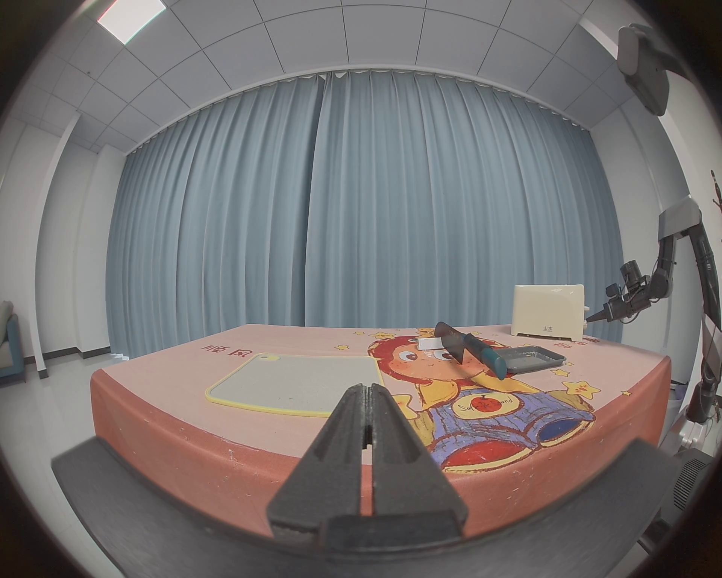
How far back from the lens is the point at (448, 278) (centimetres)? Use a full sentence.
The camera sees the point at (448, 278) at a depth of 114.3 centimetres.
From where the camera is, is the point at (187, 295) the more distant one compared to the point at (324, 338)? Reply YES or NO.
YES.
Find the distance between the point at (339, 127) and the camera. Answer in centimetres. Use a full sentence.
The photo places the point at (339, 127) at a depth of 117.7 centimetres.
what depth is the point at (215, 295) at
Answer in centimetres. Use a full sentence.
Measured from the camera, the point at (215, 295) is 124.4 centimetres away.
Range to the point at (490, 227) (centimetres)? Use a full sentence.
From the look of it, the point at (490, 227) is 112.3 centimetres from the camera.
